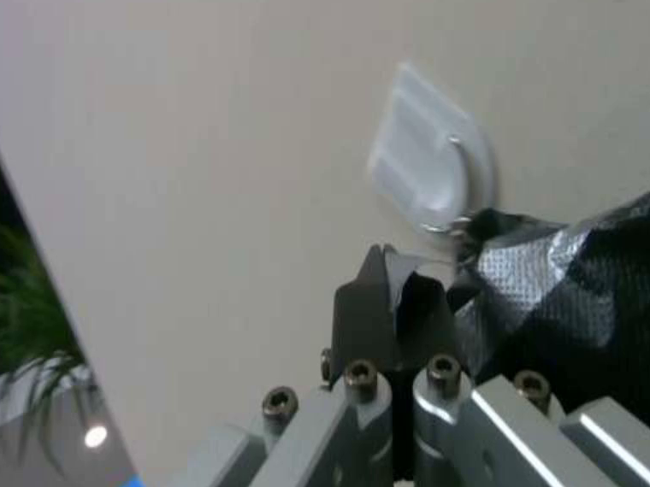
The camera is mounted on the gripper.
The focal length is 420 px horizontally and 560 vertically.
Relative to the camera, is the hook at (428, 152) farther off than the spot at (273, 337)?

No.

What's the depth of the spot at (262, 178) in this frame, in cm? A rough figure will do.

Close to 23 cm.

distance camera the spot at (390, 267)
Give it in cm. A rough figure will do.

12 cm from the camera.

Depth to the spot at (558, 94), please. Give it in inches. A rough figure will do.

4 in or so.

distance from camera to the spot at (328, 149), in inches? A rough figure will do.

The camera is 7 in from the spot at (328, 149).

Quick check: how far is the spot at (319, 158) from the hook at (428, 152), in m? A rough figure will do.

Somewhere around 0.06 m.

